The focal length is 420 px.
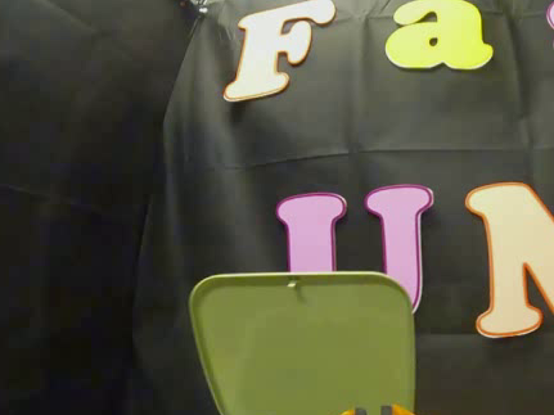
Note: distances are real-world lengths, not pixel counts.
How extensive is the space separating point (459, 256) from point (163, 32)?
88.6 centimetres

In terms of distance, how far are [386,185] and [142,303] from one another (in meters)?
0.584

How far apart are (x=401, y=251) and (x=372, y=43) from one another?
499mm

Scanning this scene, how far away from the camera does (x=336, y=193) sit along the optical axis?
74.5 cm

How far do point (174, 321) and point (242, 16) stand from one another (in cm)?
85.3

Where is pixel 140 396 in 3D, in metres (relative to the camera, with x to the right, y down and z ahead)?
(-0.328, 0.459, 0.792)

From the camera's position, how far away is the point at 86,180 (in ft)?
2.372

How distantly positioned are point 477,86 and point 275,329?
2.081 feet

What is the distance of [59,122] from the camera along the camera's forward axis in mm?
655

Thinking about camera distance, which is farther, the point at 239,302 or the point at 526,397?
the point at 526,397

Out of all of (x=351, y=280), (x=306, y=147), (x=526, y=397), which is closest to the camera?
(x=351, y=280)

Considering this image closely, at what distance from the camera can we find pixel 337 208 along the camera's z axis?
735 mm

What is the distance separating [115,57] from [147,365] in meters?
0.738

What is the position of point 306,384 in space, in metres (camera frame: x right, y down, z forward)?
(0.018, 0.169, 0.317)

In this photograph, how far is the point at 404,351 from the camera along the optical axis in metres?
0.295

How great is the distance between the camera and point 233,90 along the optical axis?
35.63 inches

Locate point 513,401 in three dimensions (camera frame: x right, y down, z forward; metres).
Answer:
(0.381, 0.381, 0.538)

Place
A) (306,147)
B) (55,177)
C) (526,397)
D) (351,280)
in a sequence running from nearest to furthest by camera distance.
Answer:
(351,280)
(526,397)
(55,177)
(306,147)

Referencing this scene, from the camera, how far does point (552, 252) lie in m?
0.550

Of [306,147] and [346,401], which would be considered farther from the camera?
[306,147]

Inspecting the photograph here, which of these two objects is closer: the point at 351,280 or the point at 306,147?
the point at 351,280

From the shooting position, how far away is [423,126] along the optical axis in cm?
69.7

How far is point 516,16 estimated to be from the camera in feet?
2.195
